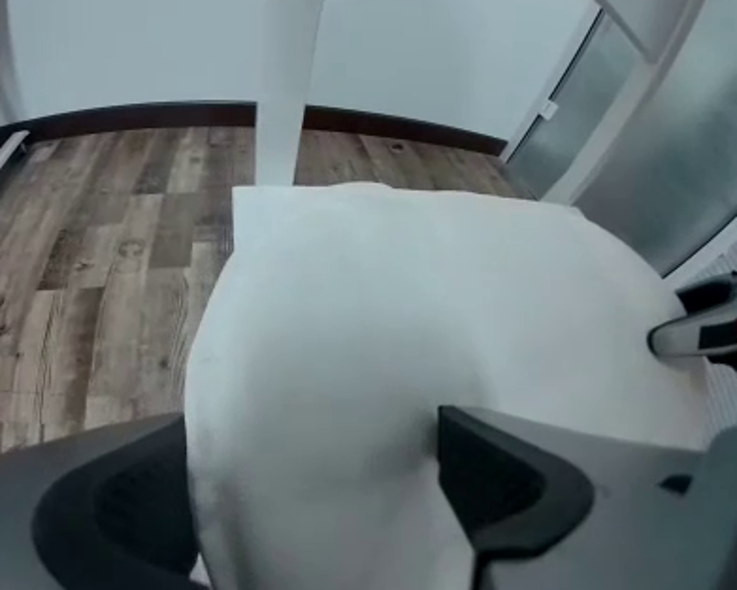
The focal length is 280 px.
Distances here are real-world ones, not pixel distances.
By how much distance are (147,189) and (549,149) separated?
168.2cm

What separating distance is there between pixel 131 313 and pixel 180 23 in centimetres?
90.6

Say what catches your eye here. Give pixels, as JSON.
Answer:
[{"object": "cushion", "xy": [442, 340]}]

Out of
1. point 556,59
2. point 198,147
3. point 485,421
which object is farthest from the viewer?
point 556,59

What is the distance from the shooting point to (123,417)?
0.396 metres

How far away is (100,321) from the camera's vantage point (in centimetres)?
45.4

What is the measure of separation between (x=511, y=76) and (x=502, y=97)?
10.8 centimetres

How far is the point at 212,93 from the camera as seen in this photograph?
0.784 m

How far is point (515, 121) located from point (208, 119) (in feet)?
4.763

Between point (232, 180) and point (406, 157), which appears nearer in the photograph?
point (232, 180)

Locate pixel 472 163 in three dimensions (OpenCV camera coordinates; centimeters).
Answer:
(51.6, -62.8, 127.9)

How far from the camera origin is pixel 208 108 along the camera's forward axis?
819 millimetres

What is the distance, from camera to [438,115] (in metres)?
1.150

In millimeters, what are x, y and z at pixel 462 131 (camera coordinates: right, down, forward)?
(475, -780, 1238)

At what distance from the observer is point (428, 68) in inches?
37.06

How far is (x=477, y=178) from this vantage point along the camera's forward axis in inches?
47.66

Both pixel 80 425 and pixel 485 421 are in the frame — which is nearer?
pixel 485 421

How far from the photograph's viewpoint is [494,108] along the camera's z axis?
117.4 centimetres
